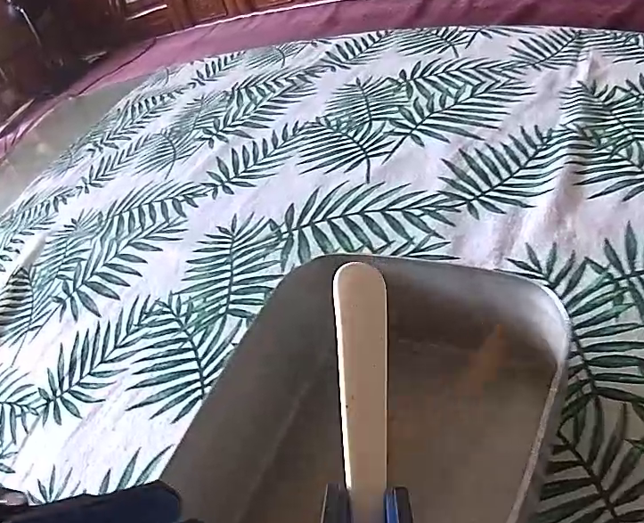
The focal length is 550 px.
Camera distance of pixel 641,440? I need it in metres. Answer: ~0.18 m
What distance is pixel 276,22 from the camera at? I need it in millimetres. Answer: ~1192 mm
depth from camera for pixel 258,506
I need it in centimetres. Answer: ~22 cm
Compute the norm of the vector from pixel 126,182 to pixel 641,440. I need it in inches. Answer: ~19 in
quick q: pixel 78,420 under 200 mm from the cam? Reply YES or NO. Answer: NO
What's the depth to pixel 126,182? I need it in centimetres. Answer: ~51 cm
